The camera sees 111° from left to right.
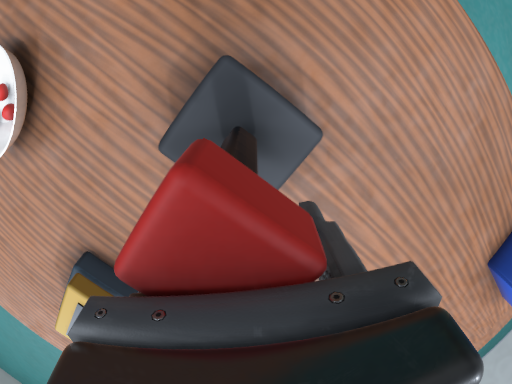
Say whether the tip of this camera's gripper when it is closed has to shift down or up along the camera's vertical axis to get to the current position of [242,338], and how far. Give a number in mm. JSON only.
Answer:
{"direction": "down", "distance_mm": 17}

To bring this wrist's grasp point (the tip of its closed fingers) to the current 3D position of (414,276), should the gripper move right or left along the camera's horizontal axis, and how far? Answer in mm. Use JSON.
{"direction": "right", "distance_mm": 52}

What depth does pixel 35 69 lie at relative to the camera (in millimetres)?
245

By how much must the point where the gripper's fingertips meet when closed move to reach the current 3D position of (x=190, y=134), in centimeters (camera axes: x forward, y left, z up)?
(6.3, 5.4, 7.0)

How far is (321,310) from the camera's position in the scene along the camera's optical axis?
0.06 meters

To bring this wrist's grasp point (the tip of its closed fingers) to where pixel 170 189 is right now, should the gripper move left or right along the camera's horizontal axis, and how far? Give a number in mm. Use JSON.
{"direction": "left", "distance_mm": 17}

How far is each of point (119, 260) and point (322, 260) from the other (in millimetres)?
64

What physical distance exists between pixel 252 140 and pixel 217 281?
0.14 m

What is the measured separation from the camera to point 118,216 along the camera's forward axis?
0.33 m

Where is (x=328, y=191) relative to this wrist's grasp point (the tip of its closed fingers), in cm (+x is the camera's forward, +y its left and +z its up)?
(17.2, -9.9, 2.0)

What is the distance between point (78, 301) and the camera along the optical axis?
28.4 centimetres

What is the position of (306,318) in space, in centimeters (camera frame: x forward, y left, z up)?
(6.1, -1.3, -3.2)

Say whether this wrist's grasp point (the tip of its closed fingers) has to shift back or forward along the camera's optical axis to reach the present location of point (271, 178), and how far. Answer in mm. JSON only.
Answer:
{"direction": "forward", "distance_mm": 82}

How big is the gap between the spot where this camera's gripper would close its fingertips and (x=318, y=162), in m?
0.18

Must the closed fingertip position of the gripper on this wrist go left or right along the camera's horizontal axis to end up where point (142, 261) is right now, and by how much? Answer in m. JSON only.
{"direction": "left", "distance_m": 0.030}

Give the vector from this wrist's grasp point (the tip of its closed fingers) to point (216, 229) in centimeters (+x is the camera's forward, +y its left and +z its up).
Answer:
(-9.5, 0.6, 0.9)

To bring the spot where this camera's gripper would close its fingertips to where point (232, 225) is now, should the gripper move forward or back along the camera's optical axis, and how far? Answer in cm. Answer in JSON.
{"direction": "back", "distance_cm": 9.5}

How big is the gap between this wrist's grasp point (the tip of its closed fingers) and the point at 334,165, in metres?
0.20

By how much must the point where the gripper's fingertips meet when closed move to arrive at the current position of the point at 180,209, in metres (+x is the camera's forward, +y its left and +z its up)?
(-0.097, 0.015, 0.015)

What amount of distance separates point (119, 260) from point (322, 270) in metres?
0.07
